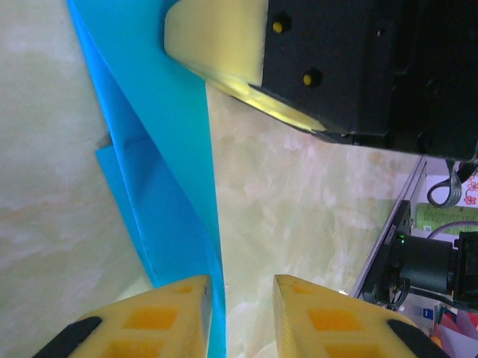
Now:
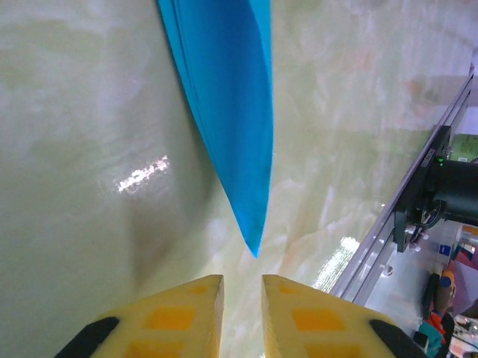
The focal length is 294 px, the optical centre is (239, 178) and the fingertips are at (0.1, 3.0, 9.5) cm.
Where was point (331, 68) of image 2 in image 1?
[277, 197]
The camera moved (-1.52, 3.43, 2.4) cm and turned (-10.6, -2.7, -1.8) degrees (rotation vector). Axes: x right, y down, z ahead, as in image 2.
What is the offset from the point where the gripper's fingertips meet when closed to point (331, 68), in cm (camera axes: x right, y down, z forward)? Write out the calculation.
Match in image 1: (277, 197)
Lens distortion: small
Corrected for the turn = (277, 197) rotated by (10.6, 2.7, 1.8) degrees = (292, 144)
Parallax in y = 144 - 68 = 76 px
Pixels from centre = 144 - 178 = -34 px
Depth = (focal length * move down - pixels from centre * move ahead) / parallax = (294 * 3.43 - (-34) * 2.4) / 76 = (1008.42 - (-81.6)) / 76 = 1090.02 / 76 = 14.3 cm
Right of the camera = (x - centre x) * depth / focal length = (331 - 239) * 14.3 / 294 = 4.5 cm
Down from the camera = (y - centre y) * depth / focal length = (68 - 178) * 14.3 / 294 = -5.4 cm
From the fingertips = (right, down, depth) - fingertips = (4.5, -5.4, 14.3) - (0.1, 3.0, 9.5) = (4.4, -8.4, 4.8) cm
Between the fingers? no
